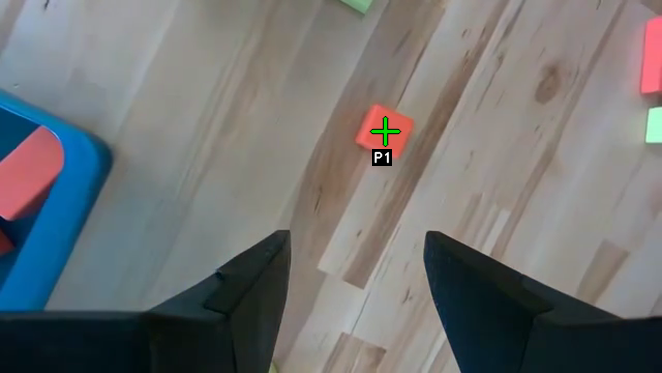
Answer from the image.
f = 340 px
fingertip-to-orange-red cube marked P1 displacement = 2.7 centimeters to the right; 1.3 centimeters up; 14.4 centimeters forward
